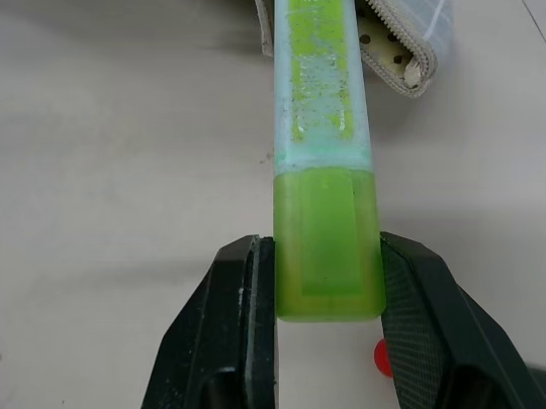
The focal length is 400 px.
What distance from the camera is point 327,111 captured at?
0.099 metres

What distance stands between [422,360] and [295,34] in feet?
0.283

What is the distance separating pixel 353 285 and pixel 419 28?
0.295ft

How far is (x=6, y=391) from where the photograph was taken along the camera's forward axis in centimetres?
14.9

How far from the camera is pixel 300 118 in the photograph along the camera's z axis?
0.098m

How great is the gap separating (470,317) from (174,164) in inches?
5.92

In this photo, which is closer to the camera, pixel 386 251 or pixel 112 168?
pixel 386 251

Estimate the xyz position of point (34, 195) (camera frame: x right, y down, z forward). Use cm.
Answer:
(-10.4, -0.4, 17.5)

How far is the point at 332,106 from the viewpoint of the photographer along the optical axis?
99mm

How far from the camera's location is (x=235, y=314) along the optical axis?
0.210 ft

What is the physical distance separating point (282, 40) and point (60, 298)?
0.132 metres

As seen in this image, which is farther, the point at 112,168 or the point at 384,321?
the point at 112,168

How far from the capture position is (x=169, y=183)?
0.601 ft

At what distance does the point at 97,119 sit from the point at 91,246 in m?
0.062

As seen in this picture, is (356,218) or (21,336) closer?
(356,218)

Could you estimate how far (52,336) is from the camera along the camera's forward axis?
0.156 metres

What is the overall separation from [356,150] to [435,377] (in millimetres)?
52

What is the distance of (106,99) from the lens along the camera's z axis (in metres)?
0.194

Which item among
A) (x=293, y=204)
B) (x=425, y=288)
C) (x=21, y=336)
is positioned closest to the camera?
(x=425, y=288)

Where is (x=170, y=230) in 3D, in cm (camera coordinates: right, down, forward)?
(-4.5, 1.2, 17.6)

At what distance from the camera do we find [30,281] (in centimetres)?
16.2

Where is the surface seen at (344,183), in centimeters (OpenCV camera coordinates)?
(1.6, -0.5, 9.0)

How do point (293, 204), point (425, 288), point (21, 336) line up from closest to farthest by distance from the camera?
point (425, 288) → point (293, 204) → point (21, 336)
